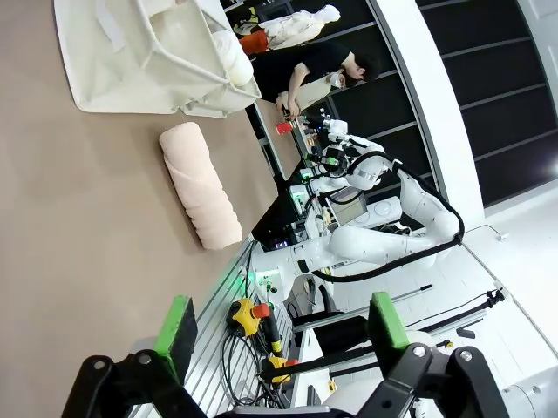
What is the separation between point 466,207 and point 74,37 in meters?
4.388

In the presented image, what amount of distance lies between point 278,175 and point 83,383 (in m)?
1.978

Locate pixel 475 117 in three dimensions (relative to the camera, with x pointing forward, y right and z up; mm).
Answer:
(3514, 2658, 1302)

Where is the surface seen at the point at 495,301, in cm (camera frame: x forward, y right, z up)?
(60.6, 52.0, -20.9)

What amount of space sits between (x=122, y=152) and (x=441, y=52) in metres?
4.337

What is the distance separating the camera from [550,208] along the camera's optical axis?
3.121 meters

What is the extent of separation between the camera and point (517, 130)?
11.195 ft

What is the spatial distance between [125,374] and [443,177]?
4234 millimetres

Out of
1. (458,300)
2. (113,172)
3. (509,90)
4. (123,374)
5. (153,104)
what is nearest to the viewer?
(123,374)

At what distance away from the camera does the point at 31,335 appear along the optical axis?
0.191 metres

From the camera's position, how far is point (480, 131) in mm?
3550

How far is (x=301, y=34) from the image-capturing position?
295.6 cm

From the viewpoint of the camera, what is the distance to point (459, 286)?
9.716 ft

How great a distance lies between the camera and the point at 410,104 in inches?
145.57

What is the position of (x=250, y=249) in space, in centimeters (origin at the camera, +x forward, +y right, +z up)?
(111.3, -9.5, -12.5)

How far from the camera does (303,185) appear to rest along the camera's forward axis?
2.297 metres

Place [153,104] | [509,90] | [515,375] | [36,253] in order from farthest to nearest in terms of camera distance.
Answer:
[509,90] > [515,375] > [153,104] > [36,253]

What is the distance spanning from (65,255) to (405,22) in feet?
14.195

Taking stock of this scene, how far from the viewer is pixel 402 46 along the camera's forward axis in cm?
337.3

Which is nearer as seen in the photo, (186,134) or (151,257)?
(151,257)

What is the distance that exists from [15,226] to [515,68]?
509.3cm

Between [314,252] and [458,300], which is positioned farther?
[458,300]
